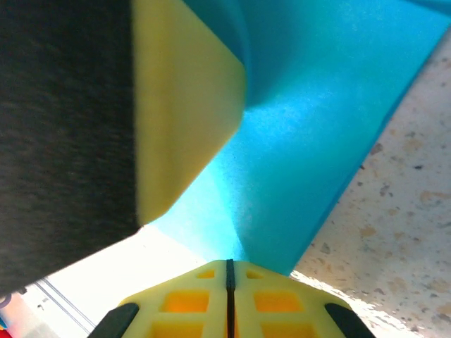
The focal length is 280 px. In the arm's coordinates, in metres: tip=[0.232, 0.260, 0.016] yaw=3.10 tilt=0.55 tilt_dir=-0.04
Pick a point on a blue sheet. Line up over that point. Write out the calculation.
Blue sheet: at (332, 65)
Going straight down, the gripper lands at: (242, 258)
Gap right in the image ~ 0.022 m
Gap up in the image ~ 0.067 m
Image right, in the arm's axes = (cos(yaw), sin(yaw)) = (cos(3.10), sin(3.10)) = (-0.999, 0.042)
Image up, in the arm's axes = (-sin(yaw), cos(yaw)) = (-0.042, -0.999)
Move = gap right * image right + gap up * image up = 0.022 * (-0.999, 0.042) + 0.067 * (-0.042, -0.999) = (-0.025, -0.066) m
Goal = tip + move = (0.232, 0.260) + (-0.025, -0.066) = (0.207, 0.194) m
Distance to move = sqrt((-0.025)**2 + (-0.066)**2) = 0.071 m
Lined up already (within 0.02 m)? 0.071 >= 0.02, so no
